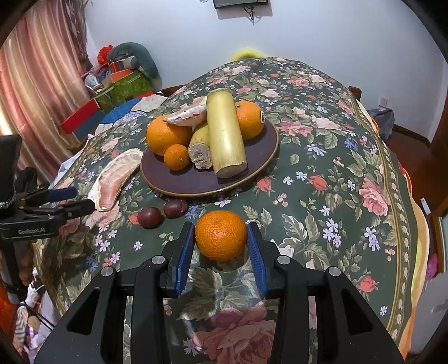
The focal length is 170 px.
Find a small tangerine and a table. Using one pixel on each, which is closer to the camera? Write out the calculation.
Small tangerine: pixel (176, 156), depth ≈ 20.3 cm
Table: pixel (349, 182), depth ≈ 17.2 cm
Depths: 17.2 < 20.3
Closer: table
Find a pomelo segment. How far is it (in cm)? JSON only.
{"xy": [187, 114], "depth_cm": 19.5}
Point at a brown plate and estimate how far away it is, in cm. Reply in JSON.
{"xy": [260, 151], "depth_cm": 21.0}
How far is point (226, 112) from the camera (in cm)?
18.1
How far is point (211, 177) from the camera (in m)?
0.203
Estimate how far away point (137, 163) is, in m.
0.235
